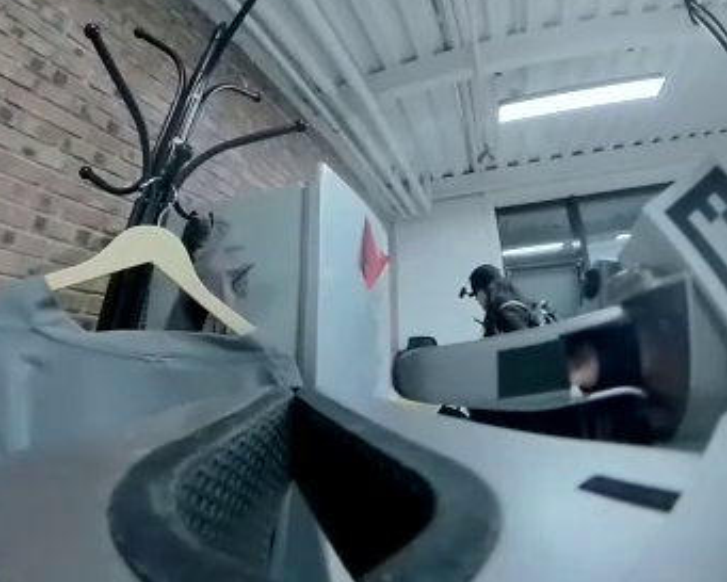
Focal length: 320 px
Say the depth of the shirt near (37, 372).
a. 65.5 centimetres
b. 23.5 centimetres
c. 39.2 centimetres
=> b.
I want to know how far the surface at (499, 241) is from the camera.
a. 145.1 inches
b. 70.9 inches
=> a.
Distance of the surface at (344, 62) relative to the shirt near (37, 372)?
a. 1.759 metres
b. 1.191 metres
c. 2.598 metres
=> a.
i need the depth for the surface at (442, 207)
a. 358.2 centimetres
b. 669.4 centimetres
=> a.
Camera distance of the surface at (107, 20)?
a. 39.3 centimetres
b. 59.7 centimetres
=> b.
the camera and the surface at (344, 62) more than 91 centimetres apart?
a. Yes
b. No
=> a.
